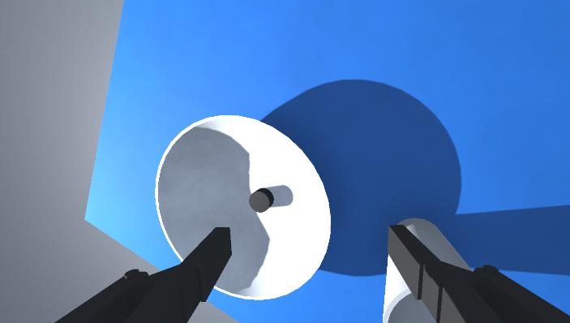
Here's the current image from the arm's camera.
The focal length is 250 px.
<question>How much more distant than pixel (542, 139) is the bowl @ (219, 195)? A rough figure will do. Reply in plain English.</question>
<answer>Taking pixel (542, 139) as the reference, the bowl @ (219, 195) is farther away by 110 millimetres.</answer>
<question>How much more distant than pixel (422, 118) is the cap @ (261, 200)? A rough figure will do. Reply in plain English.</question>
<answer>Taking pixel (422, 118) as the reference, the cap @ (261, 200) is farther away by 52 millimetres.</answer>
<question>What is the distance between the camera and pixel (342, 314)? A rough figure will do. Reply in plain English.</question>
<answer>Pixel (342, 314) is at a depth of 274 millimetres.</answer>
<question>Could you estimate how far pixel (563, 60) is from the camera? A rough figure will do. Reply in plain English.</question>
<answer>The z-distance from the camera to pixel (563, 60) is 169 millimetres.</answer>
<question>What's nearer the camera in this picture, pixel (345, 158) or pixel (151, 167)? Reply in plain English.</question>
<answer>Out of pixel (345, 158) and pixel (151, 167), closest to the camera is pixel (345, 158).</answer>
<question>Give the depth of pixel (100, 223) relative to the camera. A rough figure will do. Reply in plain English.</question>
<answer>Looking through the camera, pixel (100, 223) is about 378 millimetres away.</answer>
